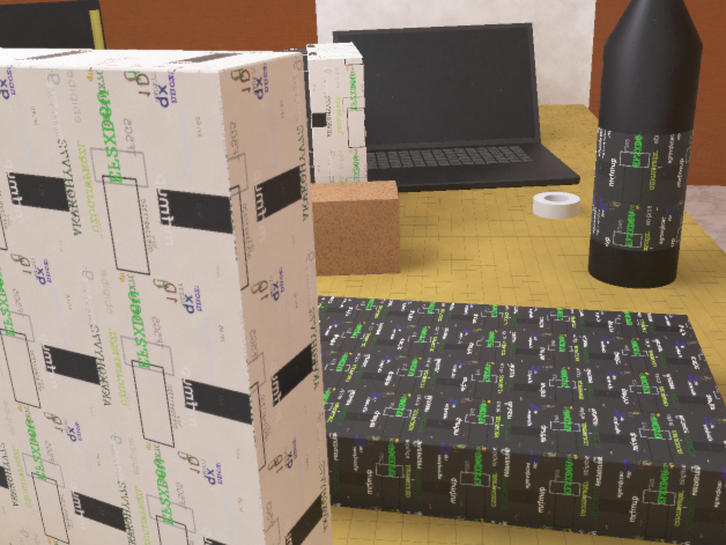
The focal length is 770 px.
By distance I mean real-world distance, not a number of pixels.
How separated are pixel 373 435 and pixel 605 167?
0.42 m

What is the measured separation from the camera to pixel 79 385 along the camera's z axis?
1.136 ft

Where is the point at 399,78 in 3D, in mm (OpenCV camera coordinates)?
(64, -341, 1346)

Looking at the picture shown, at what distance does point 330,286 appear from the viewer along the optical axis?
807 mm

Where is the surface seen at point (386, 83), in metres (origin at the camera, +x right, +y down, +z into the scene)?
(0.042, -0.331, 1.345)

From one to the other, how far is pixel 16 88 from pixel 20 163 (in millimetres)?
31

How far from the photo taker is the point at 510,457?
0.44m

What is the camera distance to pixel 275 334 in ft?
1.02

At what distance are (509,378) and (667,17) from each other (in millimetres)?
388

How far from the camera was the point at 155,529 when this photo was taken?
35.8 cm

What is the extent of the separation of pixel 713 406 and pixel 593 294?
0.29 m

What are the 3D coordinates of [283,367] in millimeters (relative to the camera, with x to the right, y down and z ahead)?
(-33, 39, 321)

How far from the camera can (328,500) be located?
37.9cm

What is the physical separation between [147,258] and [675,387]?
1.168 feet

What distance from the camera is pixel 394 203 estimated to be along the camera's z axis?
0.80 metres

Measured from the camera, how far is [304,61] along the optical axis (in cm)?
110.0

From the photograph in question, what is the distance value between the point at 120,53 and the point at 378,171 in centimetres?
88.5

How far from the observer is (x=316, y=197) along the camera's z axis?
816 millimetres
